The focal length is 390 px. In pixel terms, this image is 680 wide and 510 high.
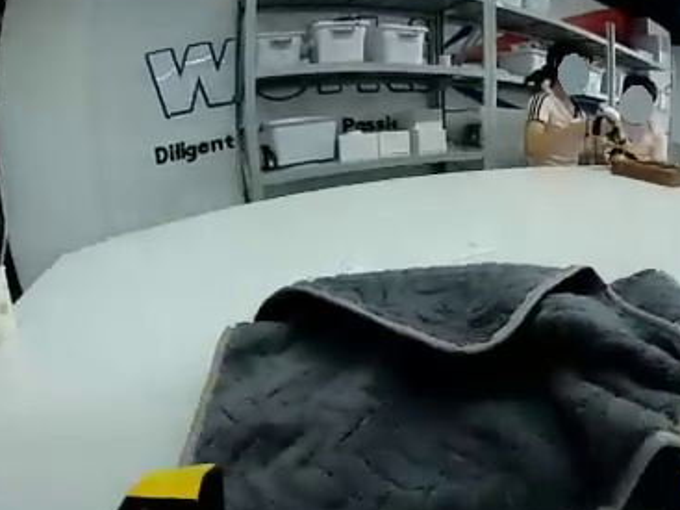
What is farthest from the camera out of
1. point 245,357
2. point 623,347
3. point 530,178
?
point 530,178

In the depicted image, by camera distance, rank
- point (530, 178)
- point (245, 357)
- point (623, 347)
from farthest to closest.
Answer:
point (530, 178) > point (245, 357) > point (623, 347)

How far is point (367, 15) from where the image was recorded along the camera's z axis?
8.261ft

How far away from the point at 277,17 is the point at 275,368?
2.695 metres

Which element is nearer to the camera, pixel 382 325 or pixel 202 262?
pixel 382 325

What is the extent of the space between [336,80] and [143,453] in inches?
108.30

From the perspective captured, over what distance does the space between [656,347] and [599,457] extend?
0.205ft

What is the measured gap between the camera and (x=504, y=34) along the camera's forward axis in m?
2.917

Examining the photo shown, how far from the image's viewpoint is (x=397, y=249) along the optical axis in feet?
1.549

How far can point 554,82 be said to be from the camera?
140.1cm

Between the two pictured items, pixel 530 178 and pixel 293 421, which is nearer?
pixel 293 421

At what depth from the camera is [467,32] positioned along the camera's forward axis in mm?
2818

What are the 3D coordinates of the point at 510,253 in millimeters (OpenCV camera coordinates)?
(194, -4, 420)

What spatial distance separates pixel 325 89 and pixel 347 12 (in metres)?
0.617

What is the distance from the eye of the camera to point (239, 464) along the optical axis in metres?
0.153

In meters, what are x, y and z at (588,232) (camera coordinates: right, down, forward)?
(0.346, -0.039, 0.474)

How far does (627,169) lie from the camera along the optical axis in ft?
3.490

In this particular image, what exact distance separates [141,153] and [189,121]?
1.203ft

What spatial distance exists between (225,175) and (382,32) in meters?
1.308

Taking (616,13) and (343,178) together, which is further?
(616,13)

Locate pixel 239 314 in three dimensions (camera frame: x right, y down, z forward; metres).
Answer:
(-0.094, 0.052, 0.354)

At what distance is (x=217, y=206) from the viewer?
2539mm

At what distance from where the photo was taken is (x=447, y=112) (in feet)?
9.459
